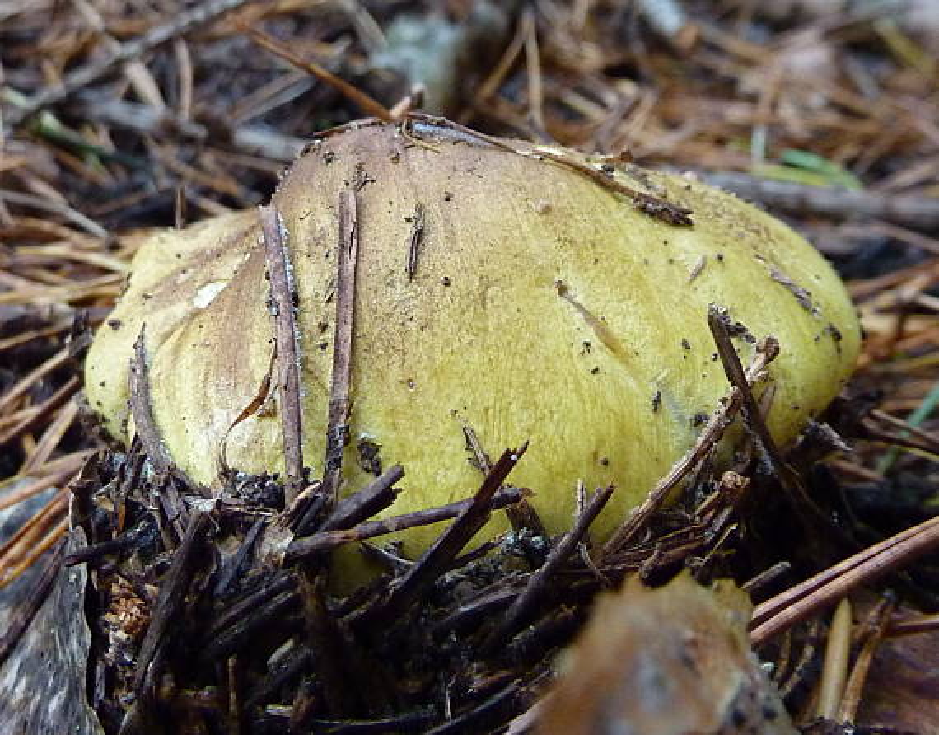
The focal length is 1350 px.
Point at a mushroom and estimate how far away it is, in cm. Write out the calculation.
Position in the image: (475, 320)
Opposite edges: (99, 333), (850, 307)
Size in pixels = √((850 - 99)² + (333 - 307)²) = 751 px
True size ≈ 7.6 cm
Distance = focal length × true size / size in pixels = 1350 × 7.6 / 751 = 13.7 cm
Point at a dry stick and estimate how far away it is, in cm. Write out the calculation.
Position in the image: (340, 345)
Opposite edges: (330, 506), (350, 190)
Size in pixels = √((350 - 330)² + (506 - 190)²) = 317 px
True size ≈ 3.1 cm
Distance = focal length × true size / size in pixels = 1350 × 3.1 / 317 = 13.2 cm
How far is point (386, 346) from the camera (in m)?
0.132
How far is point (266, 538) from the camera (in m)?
0.124
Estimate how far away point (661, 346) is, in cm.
13.6
